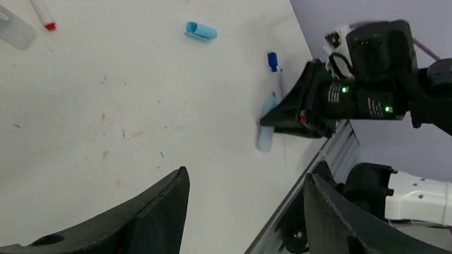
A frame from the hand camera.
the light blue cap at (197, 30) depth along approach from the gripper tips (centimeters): 32
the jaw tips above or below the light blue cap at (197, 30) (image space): below
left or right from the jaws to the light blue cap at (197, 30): left
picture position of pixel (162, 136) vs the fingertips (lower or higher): higher
